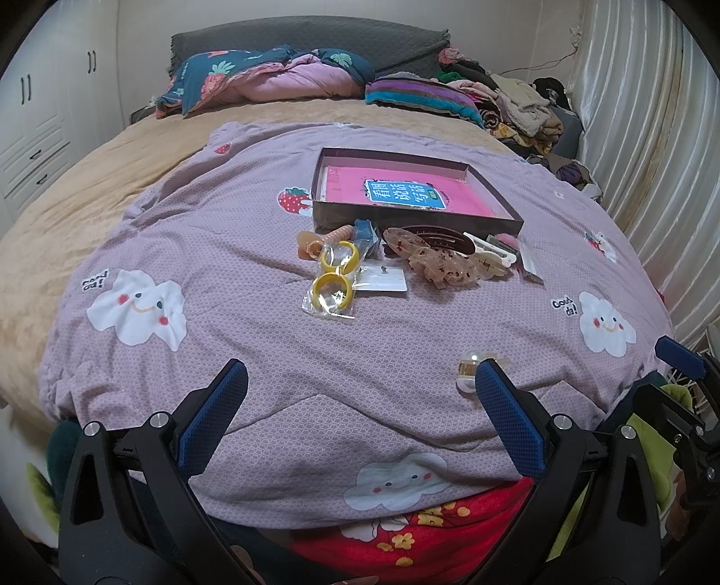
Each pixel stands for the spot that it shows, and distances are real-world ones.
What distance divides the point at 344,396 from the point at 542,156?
205.0 cm

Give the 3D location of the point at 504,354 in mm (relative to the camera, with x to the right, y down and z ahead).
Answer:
(141, 66, 238)

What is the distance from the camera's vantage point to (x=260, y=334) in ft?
0.739

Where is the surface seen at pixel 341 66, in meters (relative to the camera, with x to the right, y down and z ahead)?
(-0.088, -1.095, 1.059)

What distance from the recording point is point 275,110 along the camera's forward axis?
0.928 m

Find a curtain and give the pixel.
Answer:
[653, 135]

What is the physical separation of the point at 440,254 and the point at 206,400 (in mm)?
264

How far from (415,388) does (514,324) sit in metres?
0.135

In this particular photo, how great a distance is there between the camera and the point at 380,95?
107.6 centimetres

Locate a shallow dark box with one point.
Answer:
(419, 219)

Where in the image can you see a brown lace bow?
(443, 266)

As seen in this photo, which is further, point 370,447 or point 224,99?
point 224,99

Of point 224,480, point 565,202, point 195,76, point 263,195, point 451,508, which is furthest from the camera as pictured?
point 195,76

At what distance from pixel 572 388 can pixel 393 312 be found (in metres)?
0.226

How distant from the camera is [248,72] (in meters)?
0.903

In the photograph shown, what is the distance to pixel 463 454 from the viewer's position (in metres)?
0.201

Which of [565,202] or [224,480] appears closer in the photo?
[224,480]

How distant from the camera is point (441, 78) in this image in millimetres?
1541

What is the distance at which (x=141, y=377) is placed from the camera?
0.180m

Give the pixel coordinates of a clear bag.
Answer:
(332, 288)

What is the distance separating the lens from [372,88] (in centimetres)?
108.4
